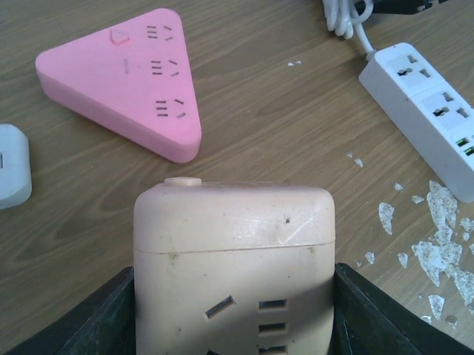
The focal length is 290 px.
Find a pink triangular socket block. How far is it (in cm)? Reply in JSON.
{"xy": [126, 81], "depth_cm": 22.6}
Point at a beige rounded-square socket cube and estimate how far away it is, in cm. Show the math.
Position in the image: (233, 251)
Endpoints: (133, 266), (334, 266)
Span in pixels = 334 - 133 = 201 px
Real span ~ 5.6 cm
Distance from the camera = focal length * real span / span in pixels = 290 * 5.6 / 201 = 8.1 cm
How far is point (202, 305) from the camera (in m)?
0.075
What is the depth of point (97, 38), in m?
0.235
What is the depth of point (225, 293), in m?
0.075
